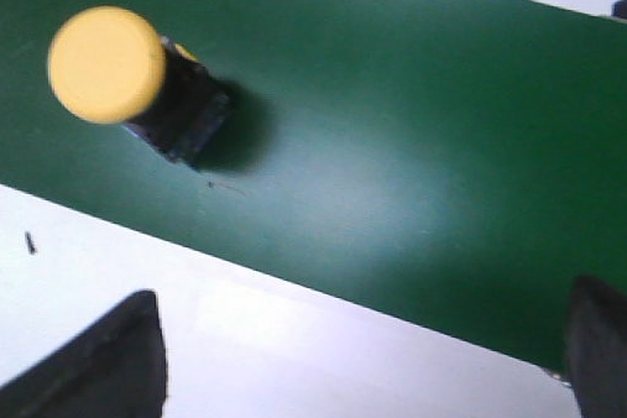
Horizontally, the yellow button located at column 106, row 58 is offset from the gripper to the left.
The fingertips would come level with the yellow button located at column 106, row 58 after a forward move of 3.7 inches.
